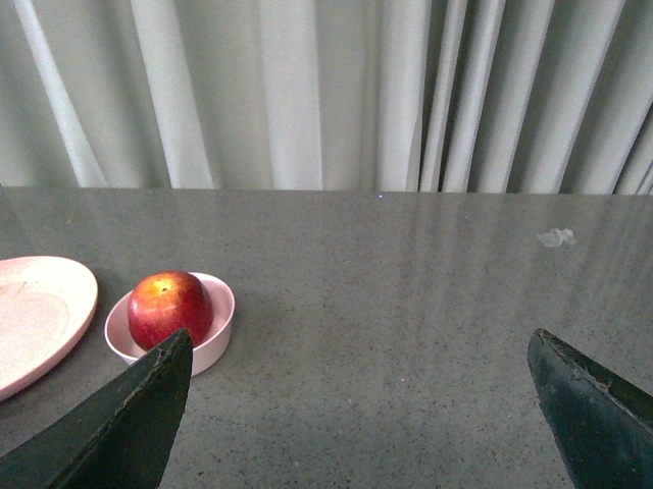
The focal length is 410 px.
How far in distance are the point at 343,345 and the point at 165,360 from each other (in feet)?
1.086

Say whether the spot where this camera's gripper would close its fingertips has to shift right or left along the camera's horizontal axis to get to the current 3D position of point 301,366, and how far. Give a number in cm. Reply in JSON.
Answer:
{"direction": "left", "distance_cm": 3.2}

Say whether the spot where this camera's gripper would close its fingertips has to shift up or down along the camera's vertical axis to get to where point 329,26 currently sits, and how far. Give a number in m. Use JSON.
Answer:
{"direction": "up", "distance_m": 0.332}

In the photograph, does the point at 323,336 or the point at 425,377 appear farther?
the point at 323,336

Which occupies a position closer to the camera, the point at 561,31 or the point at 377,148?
the point at 561,31

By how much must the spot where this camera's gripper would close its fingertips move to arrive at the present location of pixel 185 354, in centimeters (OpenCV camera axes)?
(-4.1, 0.2, -0.5)

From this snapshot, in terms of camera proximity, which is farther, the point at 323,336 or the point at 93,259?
the point at 93,259

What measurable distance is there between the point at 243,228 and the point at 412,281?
0.844 feet

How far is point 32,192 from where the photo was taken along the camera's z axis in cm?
69.9

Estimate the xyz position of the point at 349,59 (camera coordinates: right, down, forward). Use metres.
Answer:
(0.033, -0.281, 0.597)

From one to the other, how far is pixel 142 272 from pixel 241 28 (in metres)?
0.372

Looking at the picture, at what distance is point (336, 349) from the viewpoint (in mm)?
400

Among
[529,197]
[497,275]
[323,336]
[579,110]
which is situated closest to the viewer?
[323,336]

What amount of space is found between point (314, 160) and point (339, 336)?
1.152 ft

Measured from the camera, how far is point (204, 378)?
36.9 centimetres

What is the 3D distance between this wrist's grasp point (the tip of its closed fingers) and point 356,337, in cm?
32.0

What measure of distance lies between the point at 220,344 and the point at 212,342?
20mm

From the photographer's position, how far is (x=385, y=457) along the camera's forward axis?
12.23 inches

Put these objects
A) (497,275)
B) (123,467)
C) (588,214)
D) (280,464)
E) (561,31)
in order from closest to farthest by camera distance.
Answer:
(123,467) < (280,464) < (497,275) < (561,31) < (588,214)

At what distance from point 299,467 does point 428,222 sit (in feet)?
1.333

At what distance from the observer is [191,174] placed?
0.699 meters

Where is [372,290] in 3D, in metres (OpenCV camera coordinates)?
(0.054, 0.048, 0.475)

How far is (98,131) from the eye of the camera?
0.655 meters

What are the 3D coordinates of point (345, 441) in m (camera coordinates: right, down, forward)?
(0.015, 0.153, 0.321)

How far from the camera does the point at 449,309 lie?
1.477ft

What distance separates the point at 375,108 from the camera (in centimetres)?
64.8

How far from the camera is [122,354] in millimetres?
334
